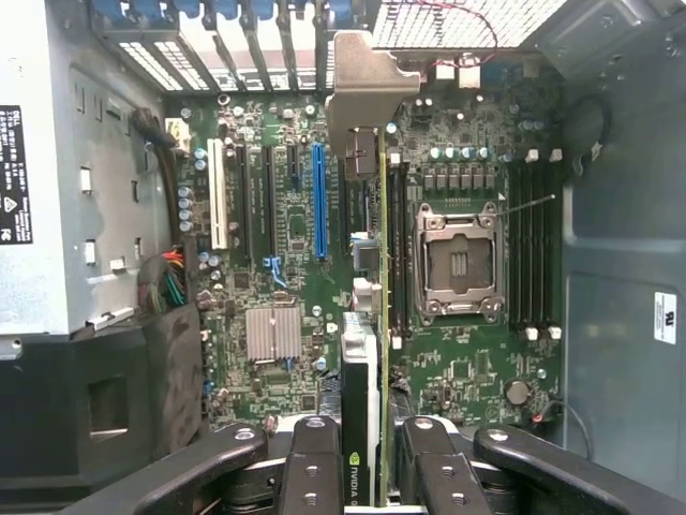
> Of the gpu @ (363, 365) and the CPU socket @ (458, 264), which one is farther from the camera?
The CPU socket, by depth.
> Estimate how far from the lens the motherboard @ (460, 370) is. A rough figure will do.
It's roughly 365 millimetres from the lens.
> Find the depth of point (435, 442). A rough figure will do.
I'd say 99 millimetres.
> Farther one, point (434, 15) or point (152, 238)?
Point (152, 238) lies farther out.
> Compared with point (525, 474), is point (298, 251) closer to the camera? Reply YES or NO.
NO
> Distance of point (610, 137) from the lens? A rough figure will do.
Roughly 301 millimetres from the viewpoint.
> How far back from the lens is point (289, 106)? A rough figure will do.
Point (289, 106) sits about 344 millimetres away.
